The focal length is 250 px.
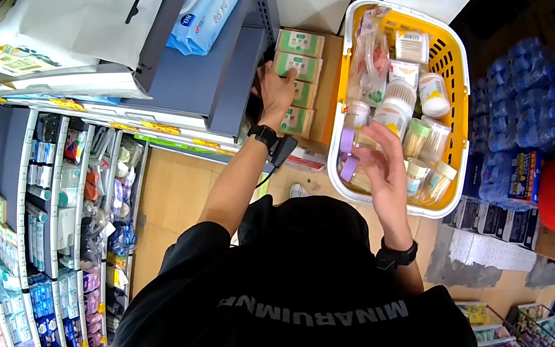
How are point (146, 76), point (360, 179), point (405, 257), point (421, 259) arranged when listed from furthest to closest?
point (421, 259), point (360, 179), point (405, 257), point (146, 76)

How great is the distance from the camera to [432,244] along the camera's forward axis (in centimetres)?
158.0

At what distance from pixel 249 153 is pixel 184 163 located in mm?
1354

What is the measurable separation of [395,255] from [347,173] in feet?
0.57

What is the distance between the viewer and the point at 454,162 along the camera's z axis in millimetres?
442

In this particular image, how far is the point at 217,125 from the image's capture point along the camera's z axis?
48.8cm

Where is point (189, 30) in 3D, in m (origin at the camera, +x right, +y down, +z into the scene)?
(-0.108, -0.186, 0.271)

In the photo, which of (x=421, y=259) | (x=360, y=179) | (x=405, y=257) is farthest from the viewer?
(x=421, y=259)

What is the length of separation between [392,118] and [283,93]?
0.23 metres

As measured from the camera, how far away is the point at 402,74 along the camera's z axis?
0.49 m

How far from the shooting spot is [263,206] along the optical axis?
2.170ft

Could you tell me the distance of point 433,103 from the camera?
18.52 inches

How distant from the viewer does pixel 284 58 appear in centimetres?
58.5

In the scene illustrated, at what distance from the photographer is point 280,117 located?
1.679 ft

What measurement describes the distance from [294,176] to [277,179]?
11.9cm

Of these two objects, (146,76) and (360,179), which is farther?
(360,179)

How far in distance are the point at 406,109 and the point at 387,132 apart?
0.16 meters

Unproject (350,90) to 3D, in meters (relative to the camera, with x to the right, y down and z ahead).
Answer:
(0.177, -0.194, 0.555)

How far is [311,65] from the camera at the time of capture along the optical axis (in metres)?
0.58

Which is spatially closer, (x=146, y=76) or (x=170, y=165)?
(x=146, y=76)

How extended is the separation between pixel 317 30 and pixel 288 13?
0.308ft

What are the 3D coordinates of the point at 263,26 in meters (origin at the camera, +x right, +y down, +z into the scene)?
(-0.023, -0.345, 0.518)
